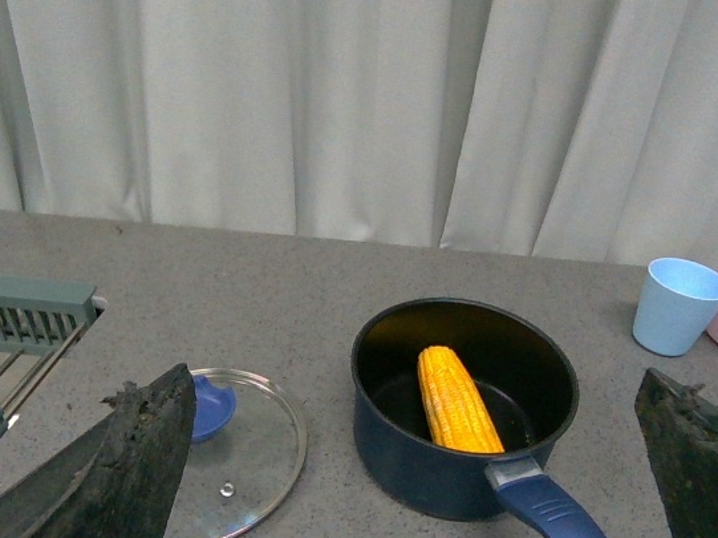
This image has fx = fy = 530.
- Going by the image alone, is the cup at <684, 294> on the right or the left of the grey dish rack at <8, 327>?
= right
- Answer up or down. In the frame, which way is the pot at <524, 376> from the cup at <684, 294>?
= down
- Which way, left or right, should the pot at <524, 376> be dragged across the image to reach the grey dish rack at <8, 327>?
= left
